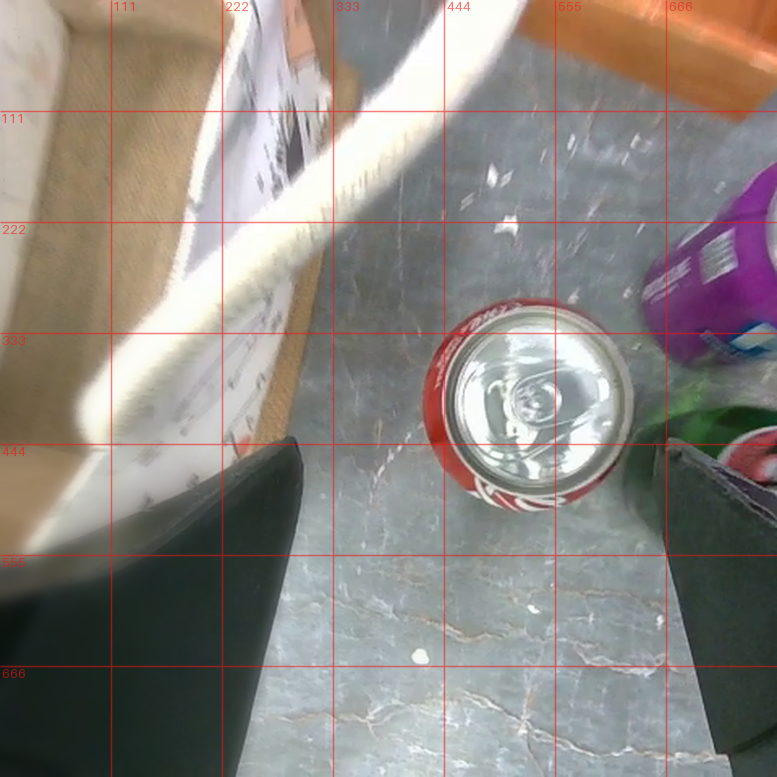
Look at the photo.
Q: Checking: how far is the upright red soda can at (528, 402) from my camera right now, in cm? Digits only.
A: 17.7
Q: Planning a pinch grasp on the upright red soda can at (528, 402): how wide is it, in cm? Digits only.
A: 6.1
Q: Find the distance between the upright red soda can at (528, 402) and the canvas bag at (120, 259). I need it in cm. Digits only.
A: 21.3
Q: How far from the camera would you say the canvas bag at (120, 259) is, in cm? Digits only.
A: 28.1
